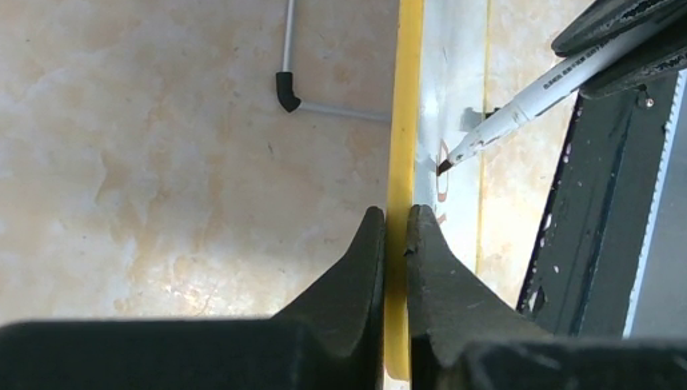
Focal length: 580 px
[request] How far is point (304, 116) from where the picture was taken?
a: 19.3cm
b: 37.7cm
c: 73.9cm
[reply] b
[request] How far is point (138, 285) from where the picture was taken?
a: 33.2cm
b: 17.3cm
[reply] a
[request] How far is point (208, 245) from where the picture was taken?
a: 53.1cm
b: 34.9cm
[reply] b
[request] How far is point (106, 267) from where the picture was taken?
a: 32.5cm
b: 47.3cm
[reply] a
